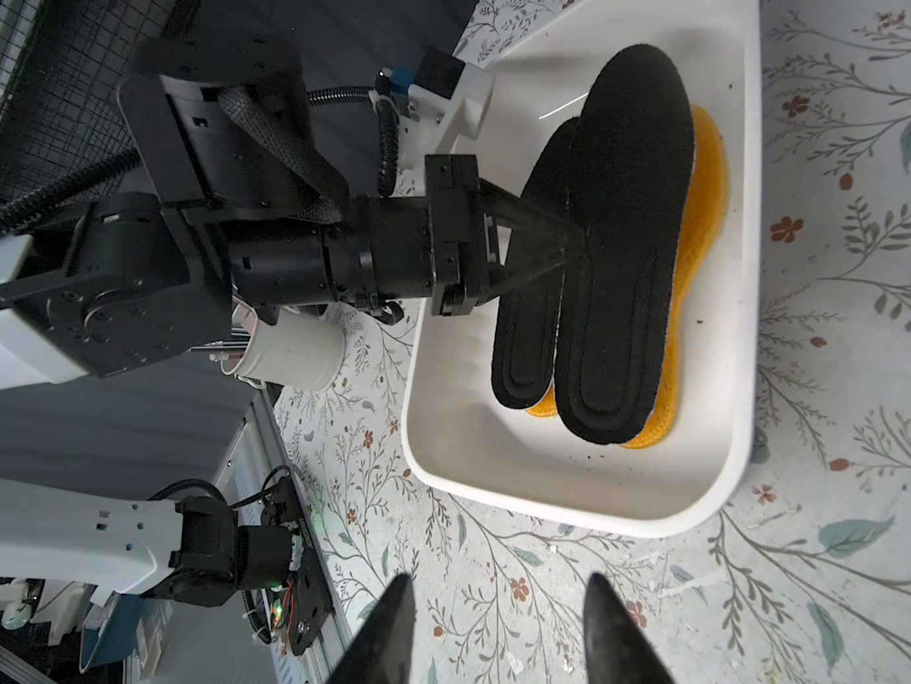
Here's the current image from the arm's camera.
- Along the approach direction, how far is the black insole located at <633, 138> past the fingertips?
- 0.241 m.
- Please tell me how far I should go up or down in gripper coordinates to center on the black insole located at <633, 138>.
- It's 0.073 m up.
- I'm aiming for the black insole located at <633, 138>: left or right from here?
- Right, that's it.
